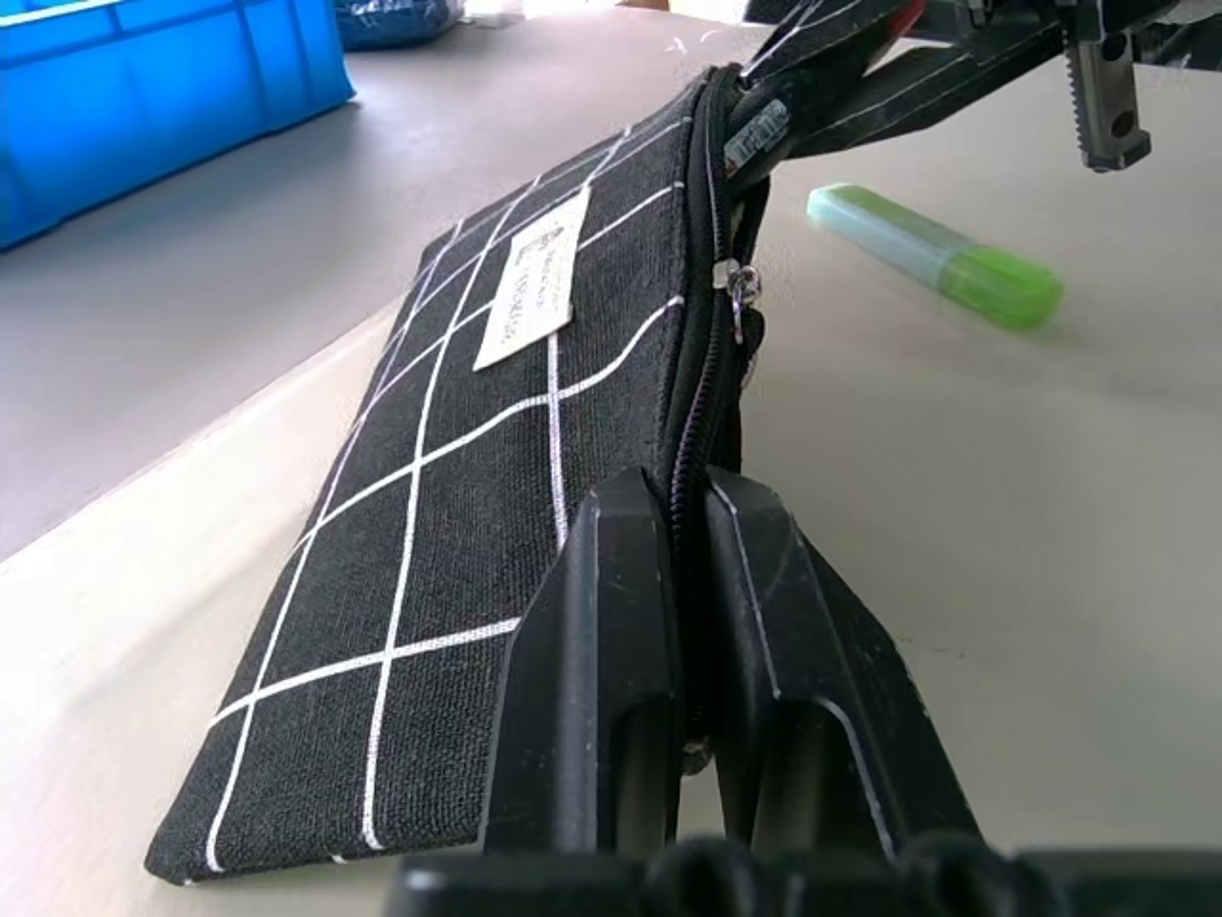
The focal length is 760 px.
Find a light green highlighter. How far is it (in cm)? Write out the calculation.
Location: (999, 285)
Edges: (920, 281), (944, 225)
Size in the image = sqrt((944 - 920)^2 + (281 - 225)^2) = 61 px
Real size: about 2.3 cm
Distance = focal length * real size / size in the image = 760 * 2.3 / 61 = 28.7 cm
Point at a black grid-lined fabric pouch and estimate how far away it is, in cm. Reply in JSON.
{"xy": [346, 746], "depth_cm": 12.9}
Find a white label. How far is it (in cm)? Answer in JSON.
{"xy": [531, 306], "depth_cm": 17.7}
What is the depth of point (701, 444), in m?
0.098
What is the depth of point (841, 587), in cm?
7.1
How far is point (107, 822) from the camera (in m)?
0.151
